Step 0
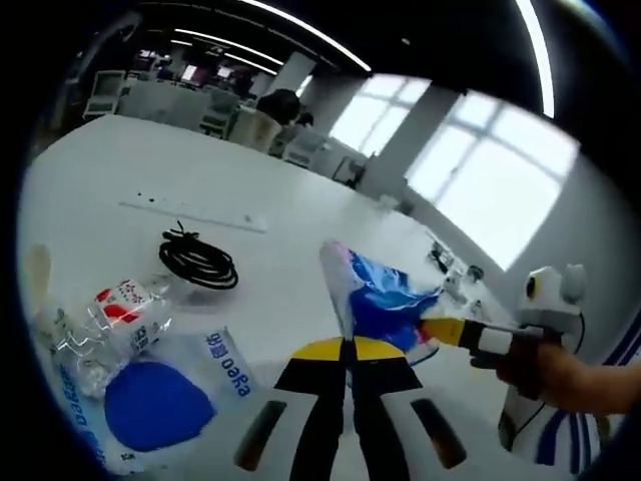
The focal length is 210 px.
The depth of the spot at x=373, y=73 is 133.1 inches.
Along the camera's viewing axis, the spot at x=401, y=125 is 108.1 inches out.
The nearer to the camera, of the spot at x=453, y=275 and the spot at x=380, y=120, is the spot at x=453, y=275.
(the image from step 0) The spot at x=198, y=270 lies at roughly 7.6 inches from the camera.
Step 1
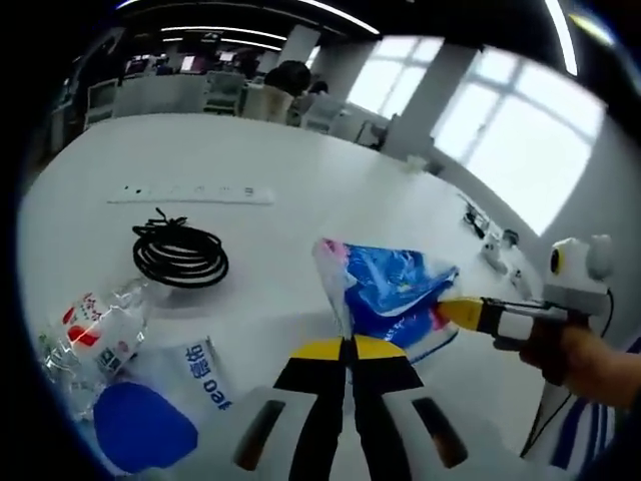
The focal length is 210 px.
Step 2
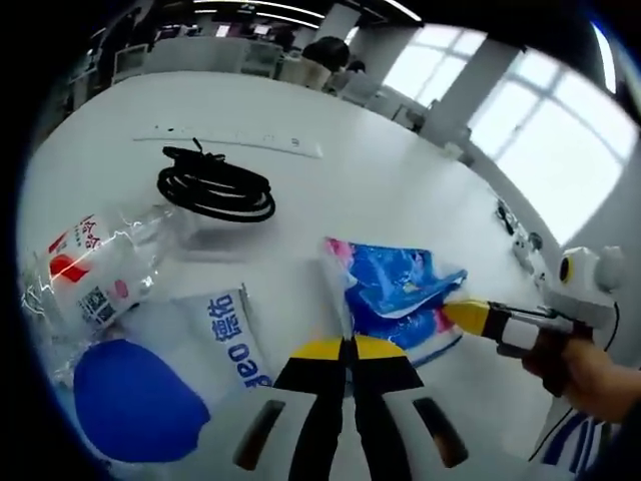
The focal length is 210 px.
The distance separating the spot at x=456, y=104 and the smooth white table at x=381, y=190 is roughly 111.9 inches.
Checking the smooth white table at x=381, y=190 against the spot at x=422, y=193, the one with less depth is the smooth white table at x=381, y=190.
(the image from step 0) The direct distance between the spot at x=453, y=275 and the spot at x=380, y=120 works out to 124.6 inches.
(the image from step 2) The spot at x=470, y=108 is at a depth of 72.9 inches.
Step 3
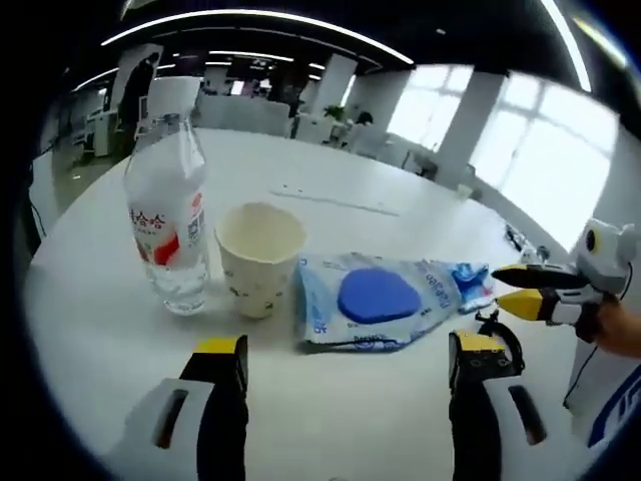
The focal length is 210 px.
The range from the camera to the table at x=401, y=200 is 23.3 inches.
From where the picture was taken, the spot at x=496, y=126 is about 72.5 inches away.
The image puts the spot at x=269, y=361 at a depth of 5.8 inches.
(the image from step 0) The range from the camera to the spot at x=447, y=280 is 29.2 inches.
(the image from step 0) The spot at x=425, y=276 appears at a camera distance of 27.1 inches.
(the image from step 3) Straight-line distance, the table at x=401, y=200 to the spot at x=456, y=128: 113.4 inches.
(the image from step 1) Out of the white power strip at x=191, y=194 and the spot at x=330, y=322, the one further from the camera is the white power strip at x=191, y=194.
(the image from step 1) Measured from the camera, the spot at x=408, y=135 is 45.8 inches away.
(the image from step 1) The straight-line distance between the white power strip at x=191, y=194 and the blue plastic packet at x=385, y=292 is 12.0 inches.
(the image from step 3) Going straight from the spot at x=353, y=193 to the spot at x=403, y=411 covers 17.8 inches.
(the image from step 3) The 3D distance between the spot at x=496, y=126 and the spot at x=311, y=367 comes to 120.8 inches.
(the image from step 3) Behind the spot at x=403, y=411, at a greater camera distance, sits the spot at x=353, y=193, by 14.3 inches.
